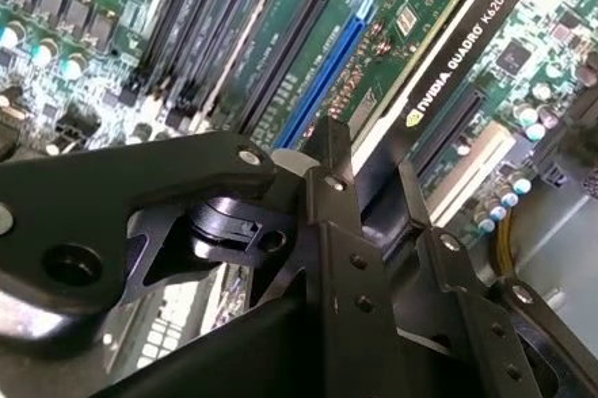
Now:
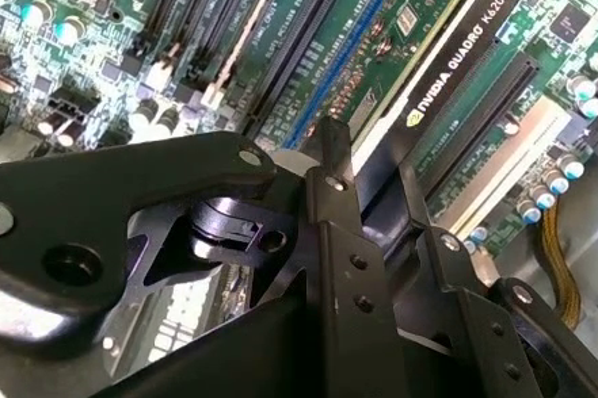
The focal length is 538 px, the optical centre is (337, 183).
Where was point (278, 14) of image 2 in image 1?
[256, 51]
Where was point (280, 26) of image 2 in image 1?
[258, 61]
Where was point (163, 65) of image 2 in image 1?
[155, 97]
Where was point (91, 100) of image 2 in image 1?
[93, 125]
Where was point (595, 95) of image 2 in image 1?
[538, 121]
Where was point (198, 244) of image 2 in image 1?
on the gripper
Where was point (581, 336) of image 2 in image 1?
hidden
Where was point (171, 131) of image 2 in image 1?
hidden
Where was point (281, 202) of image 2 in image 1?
on the gripper
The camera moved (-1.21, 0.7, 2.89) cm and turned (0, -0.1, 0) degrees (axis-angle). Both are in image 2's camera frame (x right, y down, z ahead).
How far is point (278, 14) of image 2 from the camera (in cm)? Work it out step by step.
In image 1: (256, 51)
Lens distortion: small
With the camera's turn undone = (256, 51) rotated by (0, 0.1, 0) degrees = (257, 51)
Parallax in y = 51 - 14 = 37 px
Pixels from centre = 51 - 183 = -132 px
Depth = (focal length * move down - pixels from centre * move ahead) / parallax = (538 * 0.7 - (-132) * 2.89) / 37 = (376.6 - (-381.48)) / 37 = 758.08 / 37 = 20.5 cm
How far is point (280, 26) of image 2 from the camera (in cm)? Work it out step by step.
In image 1: (258, 61)
Lens distortion: small
With the camera's turn undone = (258, 61) rotated by (0, 0.1, 0) degrees = (259, 61)
Parallax in y = 61 - 26 = 35 px
Pixels from centre = 61 - 183 = -122 px
Depth = (focal length * move down - pixels from centre * move ahead) / parallax = (538 * 0.7 - (-122) * 2.89) / 35 = (376.6 - (-352.58)) / 35 = 729.18 / 35 = 20.8 cm
